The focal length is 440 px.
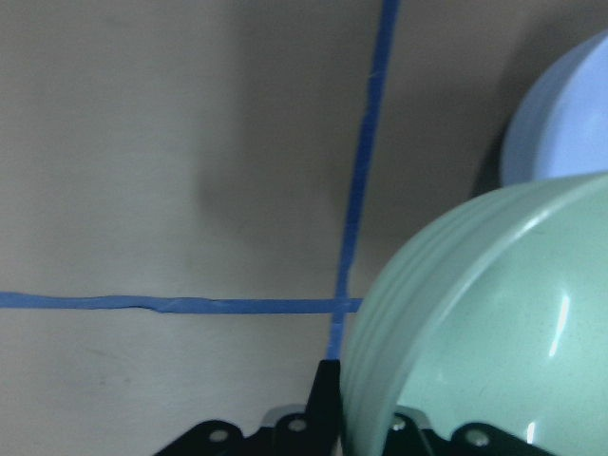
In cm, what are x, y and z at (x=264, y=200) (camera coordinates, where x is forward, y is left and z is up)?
(27.9, 3.0, 1.6)

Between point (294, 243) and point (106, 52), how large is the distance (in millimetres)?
153

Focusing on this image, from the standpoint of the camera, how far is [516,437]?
0.10 metres

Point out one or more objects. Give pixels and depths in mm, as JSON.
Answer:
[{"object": "blue bowl", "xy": [560, 134], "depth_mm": 226}, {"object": "green bowl", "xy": [495, 333], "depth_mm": 181}]

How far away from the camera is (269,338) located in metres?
0.31

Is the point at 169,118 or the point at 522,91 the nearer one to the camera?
the point at 169,118

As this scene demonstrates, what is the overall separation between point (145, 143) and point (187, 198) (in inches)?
1.54

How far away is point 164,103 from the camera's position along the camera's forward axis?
25.1 centimetres

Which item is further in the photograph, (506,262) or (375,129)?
(375,129)

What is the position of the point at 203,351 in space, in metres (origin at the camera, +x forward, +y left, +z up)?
(0.302, 0.073, -0.085)

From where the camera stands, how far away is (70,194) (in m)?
0.26

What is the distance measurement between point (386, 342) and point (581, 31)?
10.62 inches

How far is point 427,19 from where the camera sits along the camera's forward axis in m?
0.26

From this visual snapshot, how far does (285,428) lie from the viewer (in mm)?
108

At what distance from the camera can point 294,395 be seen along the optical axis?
327mm

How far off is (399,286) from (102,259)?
0.697ft

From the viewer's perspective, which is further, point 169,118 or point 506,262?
point 169,118

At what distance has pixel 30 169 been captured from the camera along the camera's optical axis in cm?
25.1
